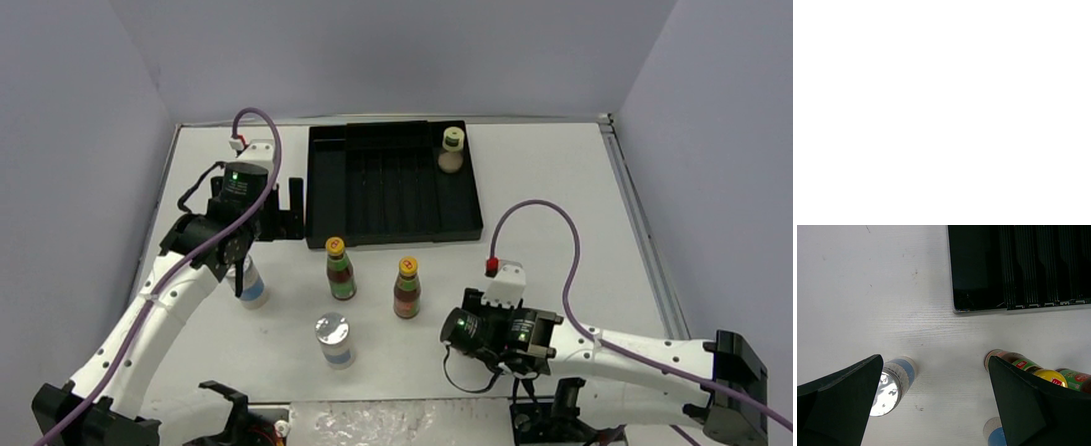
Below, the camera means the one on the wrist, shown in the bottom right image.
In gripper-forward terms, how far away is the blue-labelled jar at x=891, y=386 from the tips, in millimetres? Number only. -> 9
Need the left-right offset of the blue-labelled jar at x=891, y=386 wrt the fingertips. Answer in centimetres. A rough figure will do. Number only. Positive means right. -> -6
